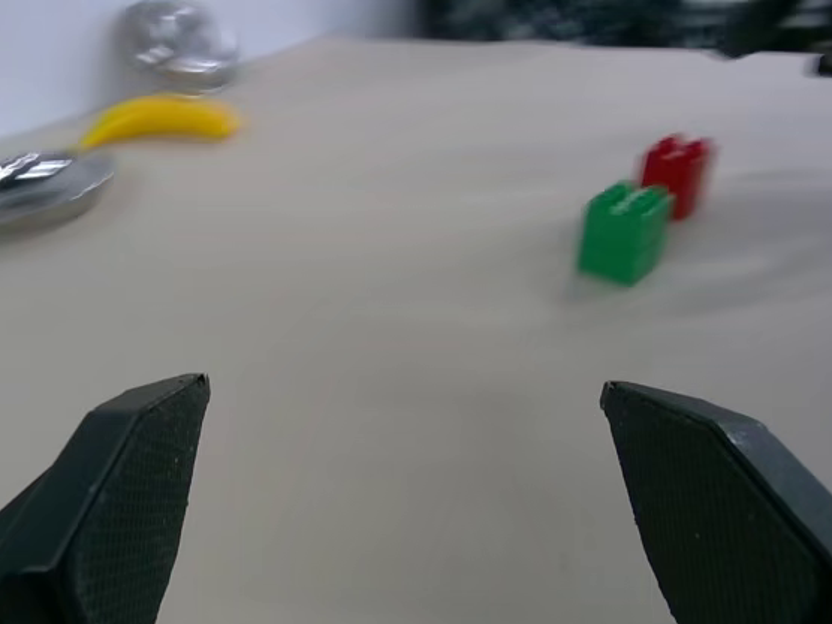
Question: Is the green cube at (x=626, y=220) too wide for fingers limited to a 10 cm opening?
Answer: no

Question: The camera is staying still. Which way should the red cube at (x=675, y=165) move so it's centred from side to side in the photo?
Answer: left

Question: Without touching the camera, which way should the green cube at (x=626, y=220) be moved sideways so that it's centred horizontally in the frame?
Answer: left

